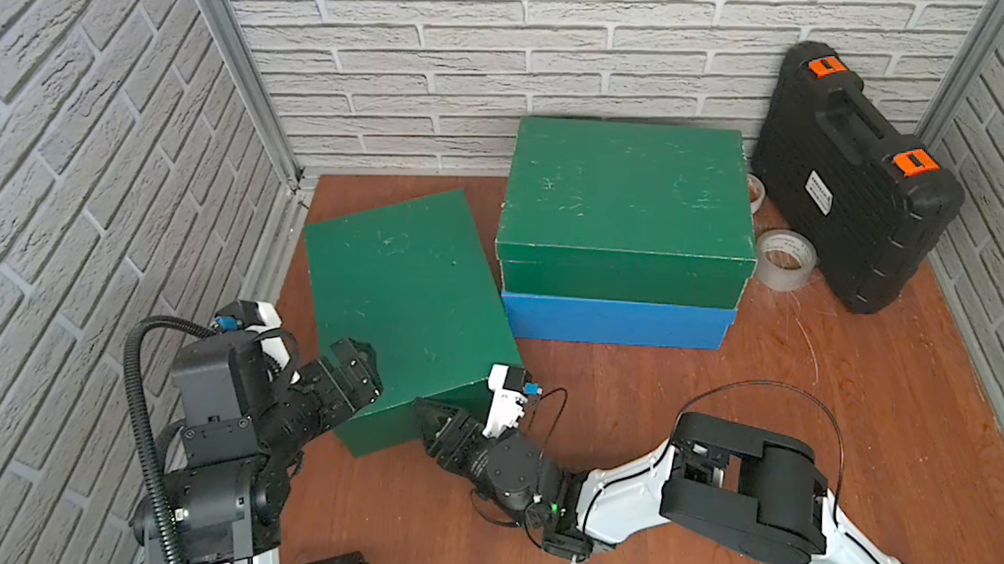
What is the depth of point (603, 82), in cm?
112.3
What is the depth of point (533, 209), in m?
0.867
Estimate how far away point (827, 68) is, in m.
0.994
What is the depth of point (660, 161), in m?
0.931
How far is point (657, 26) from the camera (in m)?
1.038
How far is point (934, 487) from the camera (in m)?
0.874
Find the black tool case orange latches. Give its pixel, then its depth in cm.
(818, 113), 99.3 cm
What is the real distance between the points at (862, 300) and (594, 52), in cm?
58.2
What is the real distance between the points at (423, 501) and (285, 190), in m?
0.708
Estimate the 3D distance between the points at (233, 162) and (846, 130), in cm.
98.8
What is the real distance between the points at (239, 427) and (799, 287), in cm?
87.2
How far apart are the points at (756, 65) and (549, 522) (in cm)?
79.9
